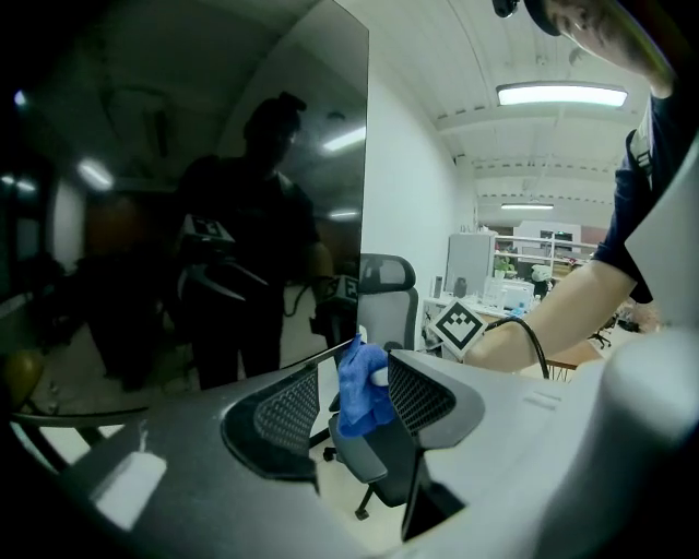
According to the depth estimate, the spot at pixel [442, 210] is 1.59 m from the camera.
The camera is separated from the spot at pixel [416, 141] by 1.11 m.
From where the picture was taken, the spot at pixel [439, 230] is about 1.55 m away.
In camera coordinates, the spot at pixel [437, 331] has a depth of 0.22 m.
